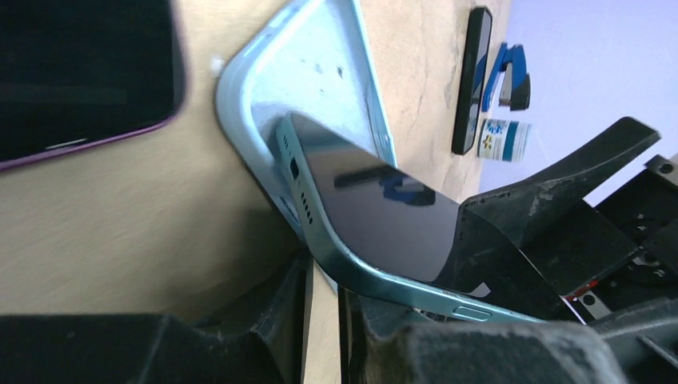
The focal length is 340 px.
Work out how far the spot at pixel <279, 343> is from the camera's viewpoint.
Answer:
Approximately 0.078 metres.
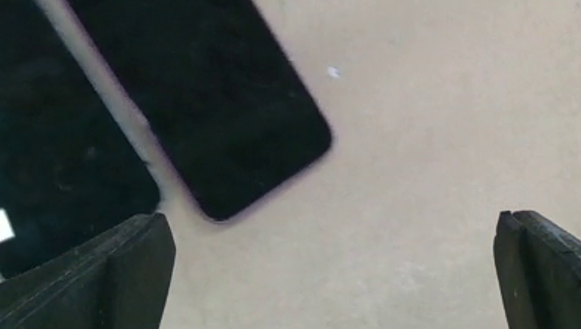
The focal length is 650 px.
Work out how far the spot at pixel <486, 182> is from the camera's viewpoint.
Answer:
Approximately 0.333 metres.
